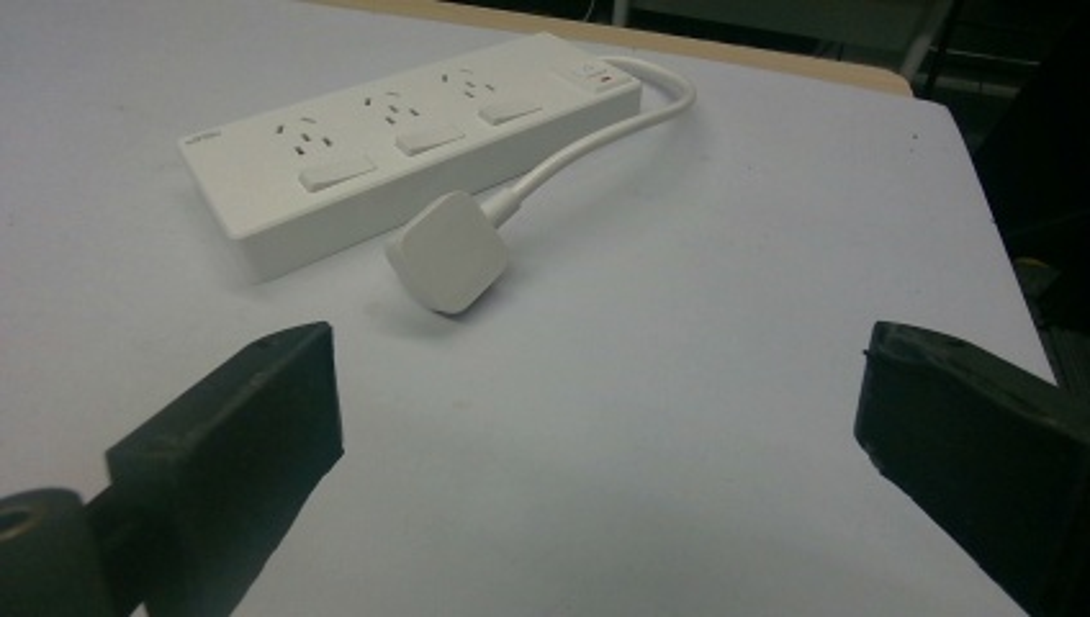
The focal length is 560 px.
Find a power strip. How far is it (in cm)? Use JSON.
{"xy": [320, 173], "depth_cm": 22.9}
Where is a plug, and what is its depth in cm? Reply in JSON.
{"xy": [448, 250], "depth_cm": 19.8}
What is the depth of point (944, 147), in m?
0.306
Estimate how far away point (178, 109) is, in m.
0.319
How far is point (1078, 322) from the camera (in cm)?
110.7
